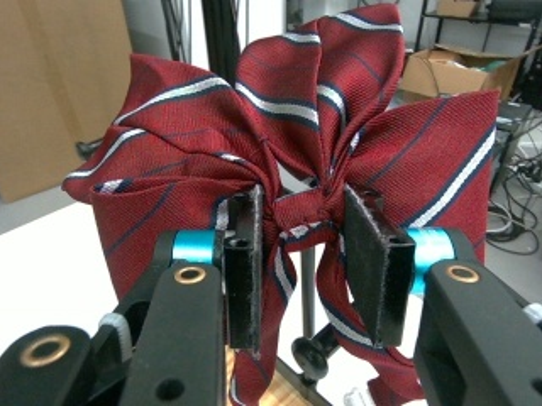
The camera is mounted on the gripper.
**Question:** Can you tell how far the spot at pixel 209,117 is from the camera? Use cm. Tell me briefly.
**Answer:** Maybe 12.4 cm.

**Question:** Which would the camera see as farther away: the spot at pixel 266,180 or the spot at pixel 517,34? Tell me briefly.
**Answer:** The spot at pixel 517,34 is further.

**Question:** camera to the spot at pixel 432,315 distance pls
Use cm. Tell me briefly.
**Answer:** That's 7.4 cm.

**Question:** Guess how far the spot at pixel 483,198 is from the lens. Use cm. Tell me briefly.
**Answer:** It's 10.4 cm away.

